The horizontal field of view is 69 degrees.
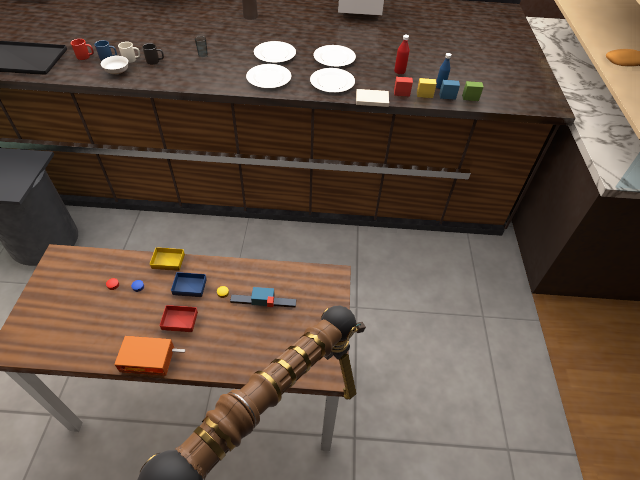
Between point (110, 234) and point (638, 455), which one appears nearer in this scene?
point (638, 455)

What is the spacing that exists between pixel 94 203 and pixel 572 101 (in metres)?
3.250

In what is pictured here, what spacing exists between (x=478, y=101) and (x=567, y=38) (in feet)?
4.040

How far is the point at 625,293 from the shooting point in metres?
3.016

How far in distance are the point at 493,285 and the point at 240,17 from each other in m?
2.498

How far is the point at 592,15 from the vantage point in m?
2.984

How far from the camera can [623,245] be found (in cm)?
267.3

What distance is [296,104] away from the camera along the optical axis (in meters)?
2.624

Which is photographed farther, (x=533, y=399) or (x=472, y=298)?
(x=472, y=298)

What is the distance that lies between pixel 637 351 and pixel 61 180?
3938 millimetres

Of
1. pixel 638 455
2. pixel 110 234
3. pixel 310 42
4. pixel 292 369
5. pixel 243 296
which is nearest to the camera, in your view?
pixel 292 369

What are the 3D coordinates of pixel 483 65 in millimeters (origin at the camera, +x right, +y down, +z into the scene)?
(1015, -1083, 2916)

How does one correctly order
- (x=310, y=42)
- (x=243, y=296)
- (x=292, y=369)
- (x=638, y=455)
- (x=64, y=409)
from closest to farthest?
(x=292, y=369) → (x=243, y=296) → (x=64, y=409) → (x=638, y=455) → (x=310, y=42)

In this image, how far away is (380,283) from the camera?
3.101 metres

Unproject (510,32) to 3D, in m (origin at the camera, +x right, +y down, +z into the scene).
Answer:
(1.305, -1.421, 3.216)

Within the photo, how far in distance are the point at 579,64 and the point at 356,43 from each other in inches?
57.59

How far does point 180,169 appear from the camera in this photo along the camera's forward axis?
3.184 meters

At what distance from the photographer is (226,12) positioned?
3.263 metres

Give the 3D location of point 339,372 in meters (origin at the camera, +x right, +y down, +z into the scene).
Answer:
(0.075, 0.513, 1.817)

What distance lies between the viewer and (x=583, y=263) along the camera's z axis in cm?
281.5

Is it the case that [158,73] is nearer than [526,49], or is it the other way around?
[158,73]

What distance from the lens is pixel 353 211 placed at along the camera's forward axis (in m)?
3.388

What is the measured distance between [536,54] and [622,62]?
22.65 inches
